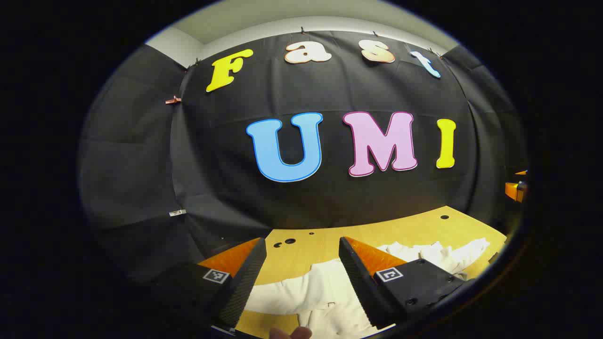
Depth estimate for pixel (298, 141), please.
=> 61.3 cm
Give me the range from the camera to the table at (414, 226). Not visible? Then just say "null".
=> 54.9 cm
